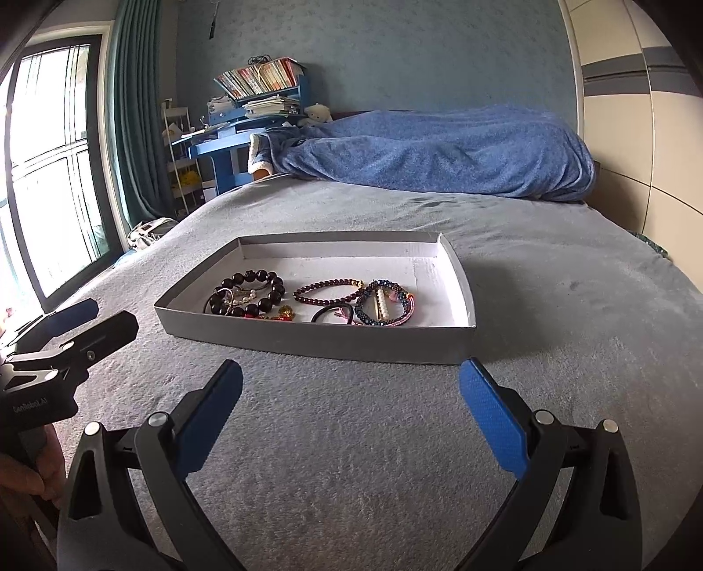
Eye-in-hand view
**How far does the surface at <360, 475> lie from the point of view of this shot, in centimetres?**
12.3 cm

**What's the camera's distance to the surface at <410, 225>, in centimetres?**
48.8 cm

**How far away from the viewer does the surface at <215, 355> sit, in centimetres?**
21.3 cm

